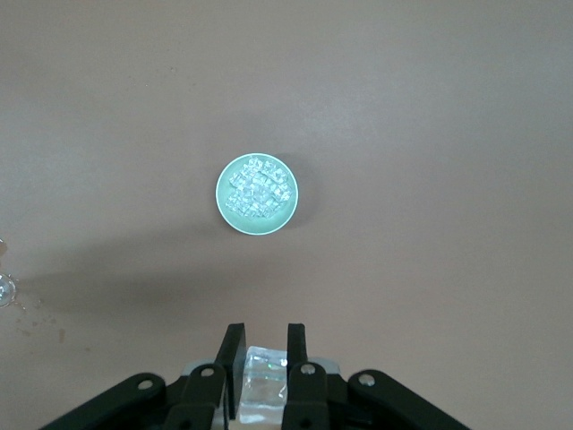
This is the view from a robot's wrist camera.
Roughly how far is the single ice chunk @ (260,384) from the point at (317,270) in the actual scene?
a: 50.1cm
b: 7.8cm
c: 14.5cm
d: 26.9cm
a: 50.1cm
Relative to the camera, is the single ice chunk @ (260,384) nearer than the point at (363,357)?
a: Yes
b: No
a: Yes
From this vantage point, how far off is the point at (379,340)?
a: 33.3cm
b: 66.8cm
b: 66.8cm
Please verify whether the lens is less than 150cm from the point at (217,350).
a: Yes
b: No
a: Yes
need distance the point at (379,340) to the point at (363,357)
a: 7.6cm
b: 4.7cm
b: 4.7cm
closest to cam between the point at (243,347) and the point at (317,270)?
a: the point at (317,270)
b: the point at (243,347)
b: the point at (243,347)
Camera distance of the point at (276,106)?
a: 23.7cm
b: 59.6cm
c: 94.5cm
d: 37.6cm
b: 59.6cm
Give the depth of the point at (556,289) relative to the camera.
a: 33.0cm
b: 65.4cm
b: 65.4cm
